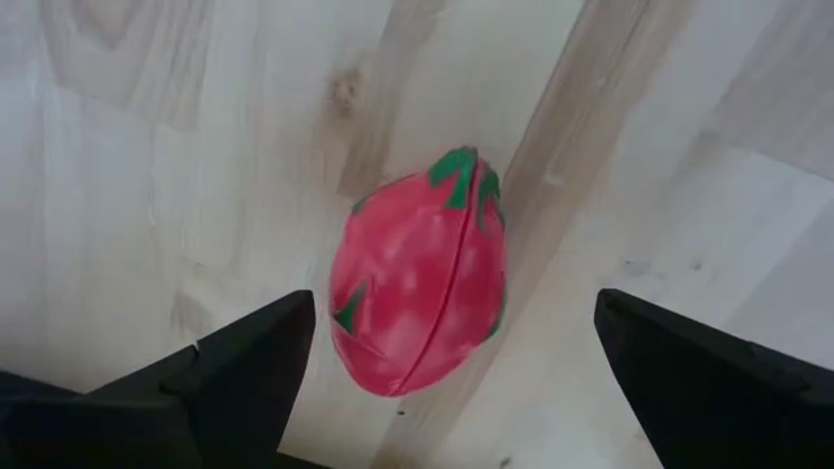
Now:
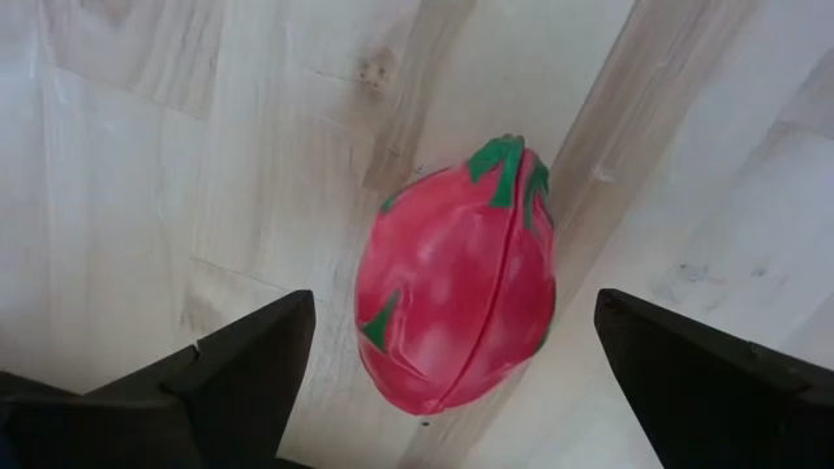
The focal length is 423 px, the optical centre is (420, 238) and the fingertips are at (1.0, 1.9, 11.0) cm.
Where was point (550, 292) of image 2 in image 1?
[500, 283]
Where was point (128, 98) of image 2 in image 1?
[122, 116]
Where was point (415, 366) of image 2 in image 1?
[381, 350]
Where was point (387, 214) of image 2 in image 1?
[357, 216]
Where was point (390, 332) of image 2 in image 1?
[359, 320]
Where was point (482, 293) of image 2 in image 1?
[439, 284]
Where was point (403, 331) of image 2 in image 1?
[369, 318]
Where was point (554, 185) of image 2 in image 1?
[507, 189]
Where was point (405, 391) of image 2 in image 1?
[373, 374]
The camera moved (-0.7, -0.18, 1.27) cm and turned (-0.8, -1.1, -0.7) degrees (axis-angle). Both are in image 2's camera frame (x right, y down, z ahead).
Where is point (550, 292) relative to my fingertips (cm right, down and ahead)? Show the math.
Match in image 1: (500, 283)
Lens distortion: small
Without the rotation = (500, 283) rotated by (0.8, 1.1, 0.7) degrees = (508, 278)
Disparity in x = 508 - 550 = -42 px
Pixels from centre = 508 - 420 = 88 px
Depth = (focal length * move right - pixels from centre * move ahead) / disparity = (423 * (-0.7) - 88 * 1.27) / (-42) = (-296.1 - 111.76) / (-42) = -407.86 / (-42) = 9.7 cm
Right of the camera = (x - centre x) * depth / focal length = (550 - 420) * 9.7 / 423 = 3.0 cm
Down from the camera = (y - centre y) * depth / focal length = (292 - 238) * 9.7 / 423 = 1.2 cm
From the fingertips = (right, down, depth) - fingertips = (3.0, 1.2, 9.7) - (1.0, 1.9, 11.0) = (2.0, -0.7, -1.3) cm
Is that point where the fingertips would close? maybe
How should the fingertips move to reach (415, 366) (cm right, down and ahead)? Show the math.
Match in image 1: (381, 350)
Lens distortion: small
Without the rotation = (381, 350) rotated by (0.8, 1.1, 0.7) degrees = (388, 343)
Disparity in x = 388 - 415 = -27 px
Pixels from centre = 388 - 420 = -32 px
Depth = (focal length * move right - pixels from centre * move ahead) / disparity = (423 * (-0.7) - (-32) * 1.27) / (-27) = (-296.1 - (-40.64)) / (-27) = -255.46 / (-27) = 9.5 cm
Right of the camera = (x - centre x) * depth / focal length = (415 - 420) * 9.5 / 423 = -0.1 cm
Down from the camera = (y - centre y) * depth / focal length = (366 - 238) * 9.5 / 423 = 2.9 cm
From the fingertips = (right, down, depth) - fingertips = (-0.1, 2.9, 9.5) - (1.0, 1.9, 11.0) = (-1.1, 1.0, -1.5) cm
Is that point where the fingertips would close? yes
